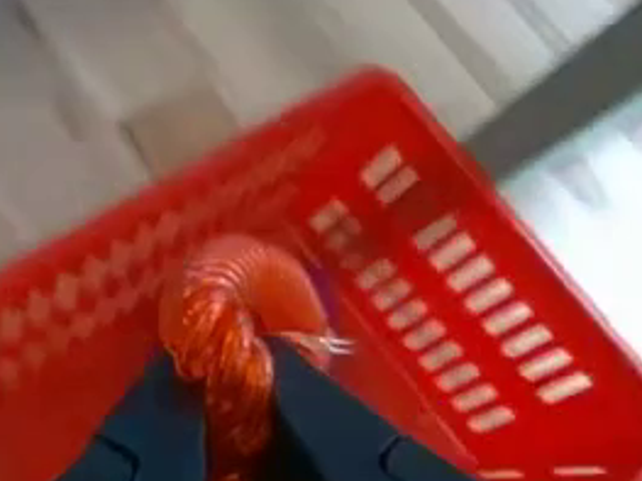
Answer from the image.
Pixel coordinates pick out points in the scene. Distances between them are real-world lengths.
* **point-to-point distance the spot at pixel (362, 42)–the spot at pixel (521, 440):** 5.7 inches
* **point-to-point distance the spot at pixel (335, 52)–the spot at pixel (142, 28):** 2.7 inches
* **point-to-point distance the spot at pixel (479, 472)–the spot at pixel (45, 274):** 5.4 inches
* **range to the spot at pixel (335, 52):** 11.1 inches
* **the spot at pixel (45, 274) z distance from camera:** 5.7 inches
* **depth of the spot at pixel (535, 289):** 8.0 inches
